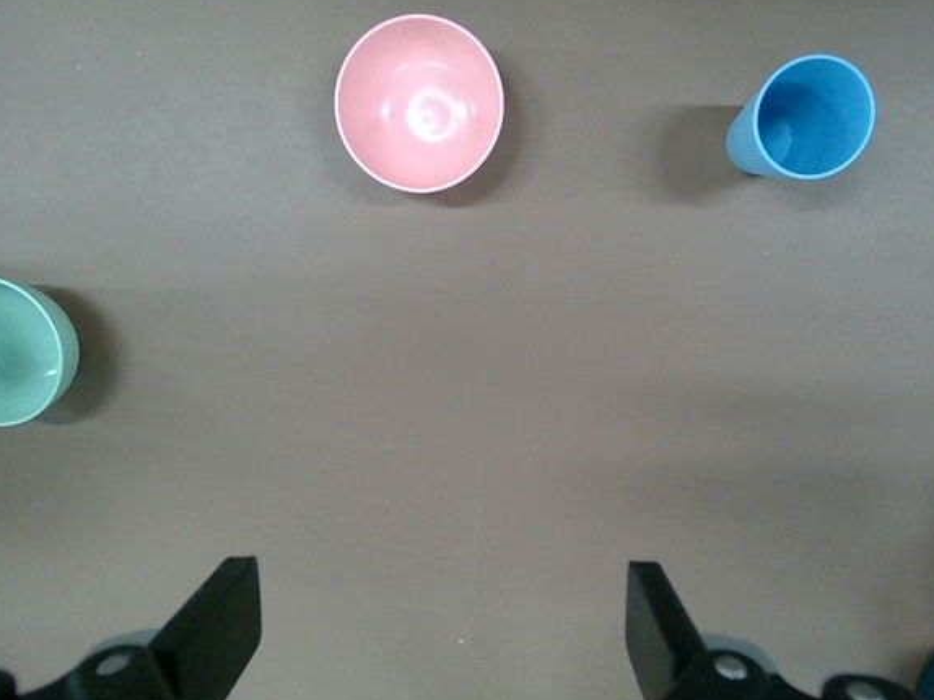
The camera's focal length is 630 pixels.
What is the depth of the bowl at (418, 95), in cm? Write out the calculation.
Physical span ≈ 13.7 cm
Opposite edges: (419, 15), (419, 192)
Span in the image = 192 − 15 = 177 px
Distance from the camera = focal length × physical span ÷ span in the image = 630 × 13.7 ÷ 177 = 48.8 cm
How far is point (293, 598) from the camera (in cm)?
63.4
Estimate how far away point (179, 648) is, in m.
0.113
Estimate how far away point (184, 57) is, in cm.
55.3
